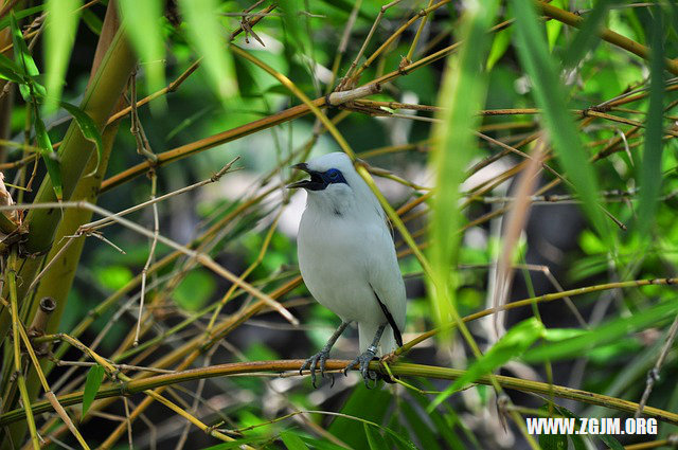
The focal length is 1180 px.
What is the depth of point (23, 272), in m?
0.877
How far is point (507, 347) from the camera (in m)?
0.740
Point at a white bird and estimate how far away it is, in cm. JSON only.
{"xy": [350, 261], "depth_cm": 105.8}
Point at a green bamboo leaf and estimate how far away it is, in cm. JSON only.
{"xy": [653, 130], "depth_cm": 69.3}
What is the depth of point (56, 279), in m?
0.939
